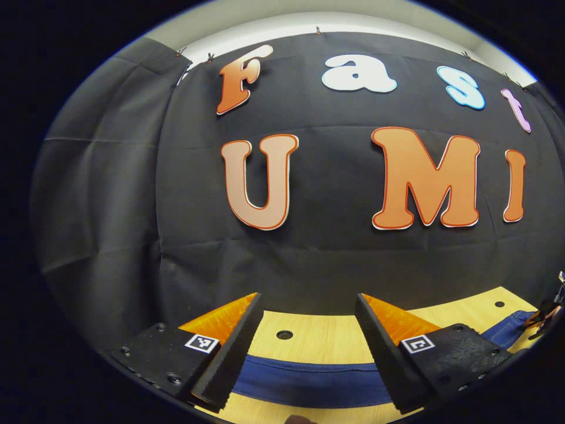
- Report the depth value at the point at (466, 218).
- Roughly 37.4 cm.
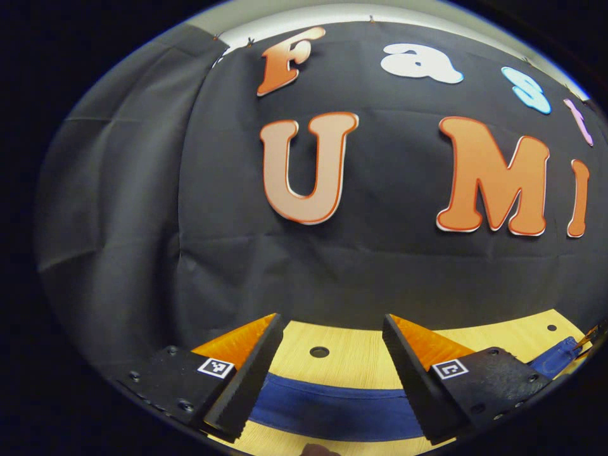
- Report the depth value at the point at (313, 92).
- Roughly 46.2 cm.
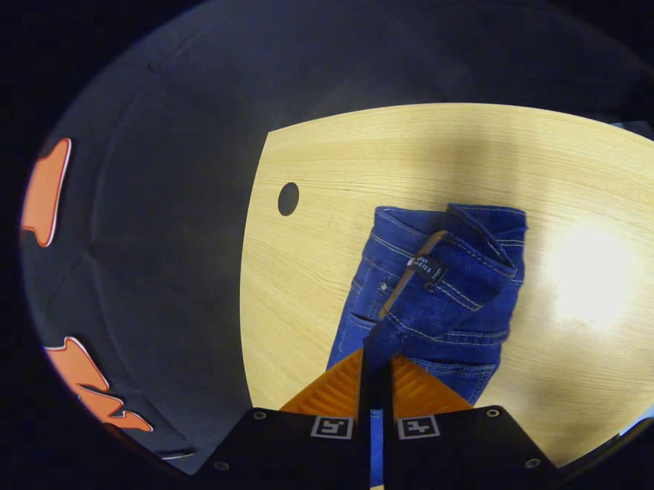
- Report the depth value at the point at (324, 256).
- Roughly 29.6 cm.
